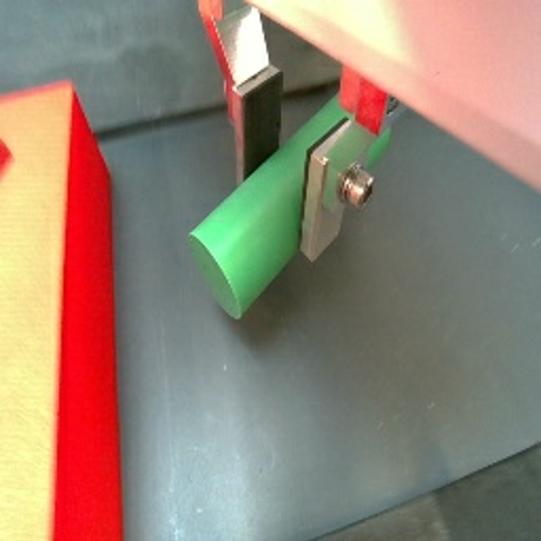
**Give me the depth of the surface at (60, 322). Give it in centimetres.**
11.5

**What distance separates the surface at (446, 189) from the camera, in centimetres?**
20.2

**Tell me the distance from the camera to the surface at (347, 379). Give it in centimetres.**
15.3

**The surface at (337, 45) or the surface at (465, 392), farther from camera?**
surface at (465, 392)

